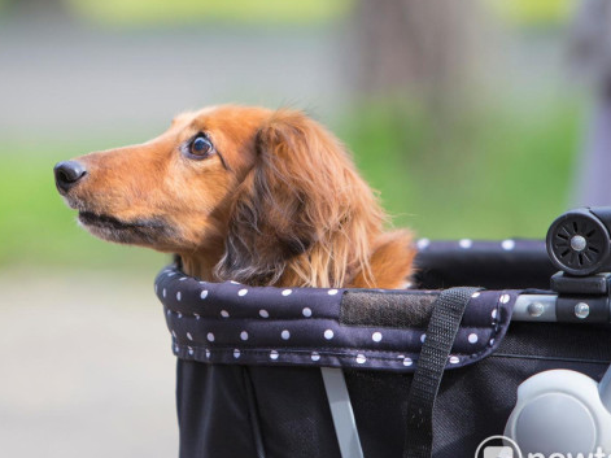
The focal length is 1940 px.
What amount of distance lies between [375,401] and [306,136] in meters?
1.60

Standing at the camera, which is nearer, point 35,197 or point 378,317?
point 378,317

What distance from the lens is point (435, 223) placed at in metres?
13.5

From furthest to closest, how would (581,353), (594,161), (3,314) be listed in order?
(3,314)
(594,161)
(581,353)

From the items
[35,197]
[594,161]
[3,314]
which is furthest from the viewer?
[35,197]

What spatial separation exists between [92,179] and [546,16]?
30747 millimetres

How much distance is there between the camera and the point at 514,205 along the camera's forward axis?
1371 centimetres

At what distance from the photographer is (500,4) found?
17.1 meters

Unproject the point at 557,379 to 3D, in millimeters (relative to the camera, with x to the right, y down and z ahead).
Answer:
(425, 254, 3293)

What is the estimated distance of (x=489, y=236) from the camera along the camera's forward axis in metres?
13.0

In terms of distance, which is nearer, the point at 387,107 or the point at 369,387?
the point at 369,387

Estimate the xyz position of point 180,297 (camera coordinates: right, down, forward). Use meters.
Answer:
(-0.25, 0.14, 3.89)

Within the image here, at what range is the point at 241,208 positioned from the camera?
503 centimetres

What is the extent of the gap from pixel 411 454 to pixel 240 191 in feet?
5.76

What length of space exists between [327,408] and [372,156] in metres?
11.2

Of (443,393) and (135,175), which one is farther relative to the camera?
(135,175)

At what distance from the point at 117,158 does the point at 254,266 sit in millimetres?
538

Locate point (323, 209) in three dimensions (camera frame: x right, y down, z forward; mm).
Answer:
(45, -48, 4830)

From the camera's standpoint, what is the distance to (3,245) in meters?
13.8

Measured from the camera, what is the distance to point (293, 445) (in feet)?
12.2

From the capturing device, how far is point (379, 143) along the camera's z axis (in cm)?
1493

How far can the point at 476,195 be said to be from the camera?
14375 millimetres

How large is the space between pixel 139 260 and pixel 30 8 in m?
21.1
